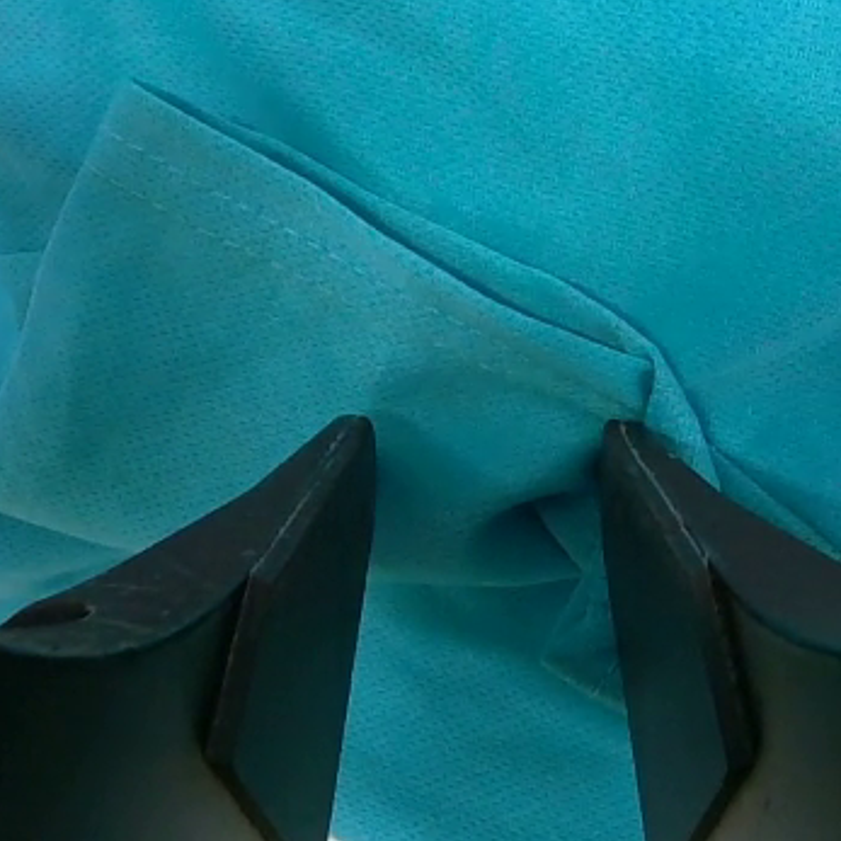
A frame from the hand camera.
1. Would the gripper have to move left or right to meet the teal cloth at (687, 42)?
right
